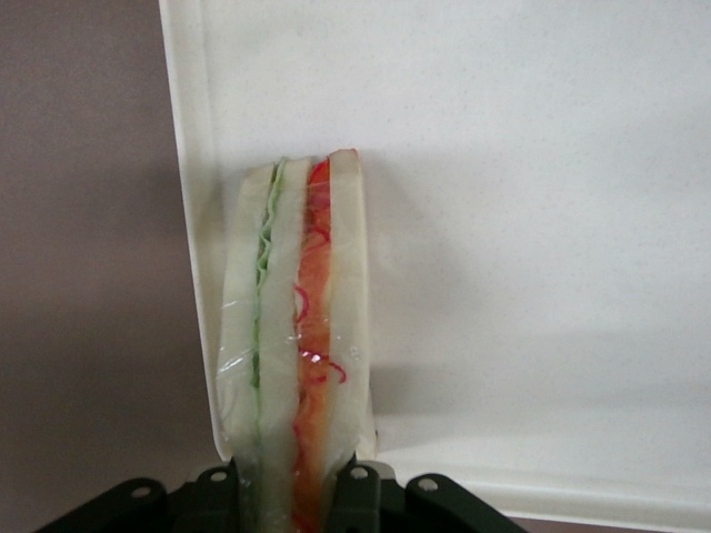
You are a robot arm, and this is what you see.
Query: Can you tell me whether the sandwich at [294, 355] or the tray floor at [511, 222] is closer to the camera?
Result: sandwich
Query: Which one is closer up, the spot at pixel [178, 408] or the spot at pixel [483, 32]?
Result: spot at pixel [483, 32]
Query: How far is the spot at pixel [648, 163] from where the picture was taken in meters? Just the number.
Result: 0.163
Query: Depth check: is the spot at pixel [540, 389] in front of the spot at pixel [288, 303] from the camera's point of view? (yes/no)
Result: no
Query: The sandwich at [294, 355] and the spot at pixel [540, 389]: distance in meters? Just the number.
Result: 0.128
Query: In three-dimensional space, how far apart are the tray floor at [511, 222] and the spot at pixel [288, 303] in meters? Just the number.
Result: 0.098
